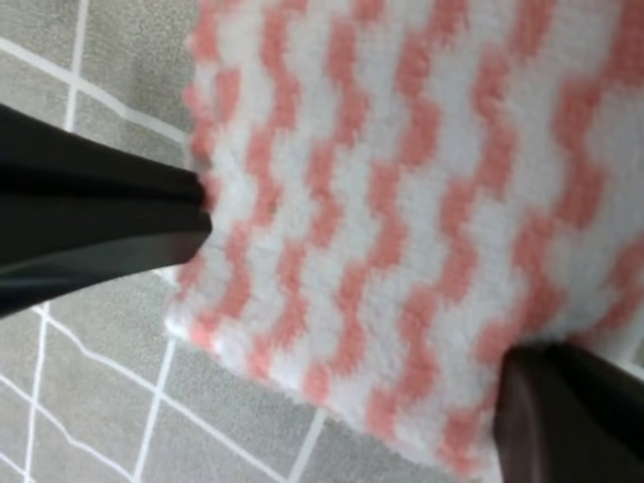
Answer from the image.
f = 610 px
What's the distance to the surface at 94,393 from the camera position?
198 millimetres
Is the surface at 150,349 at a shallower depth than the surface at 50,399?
yep
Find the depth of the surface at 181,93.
144 millimetres
